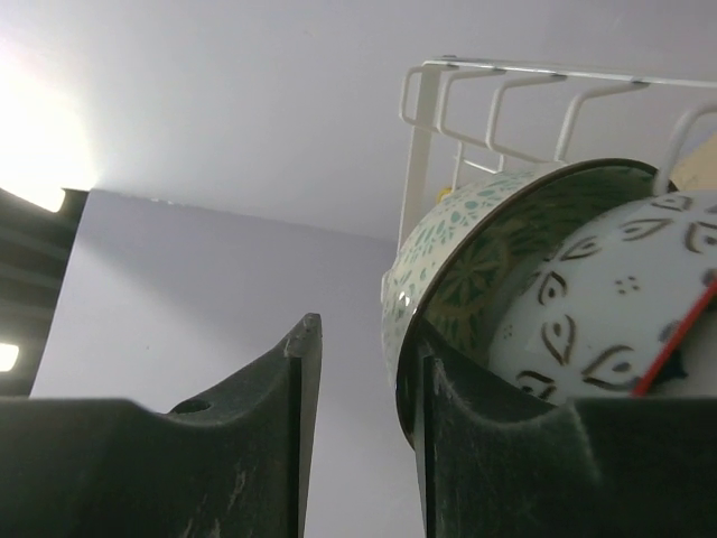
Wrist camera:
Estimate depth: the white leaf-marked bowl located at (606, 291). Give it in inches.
The camera is 3.5 in from the white leaf-marked bowl located at (606, 291).
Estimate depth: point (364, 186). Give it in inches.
The camera is 23.3 in from point (364, 186).
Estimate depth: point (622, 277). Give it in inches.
The camera is 3.5 in from point (622, 277).
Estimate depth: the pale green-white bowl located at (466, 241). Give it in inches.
The camera is 4.6 in from the pale green-white bowl located at (466, 241).
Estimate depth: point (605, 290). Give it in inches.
The camera is 3.5 in from point (605, 290).
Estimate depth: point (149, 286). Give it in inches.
The camera is 33.8 in from point (149, 286).
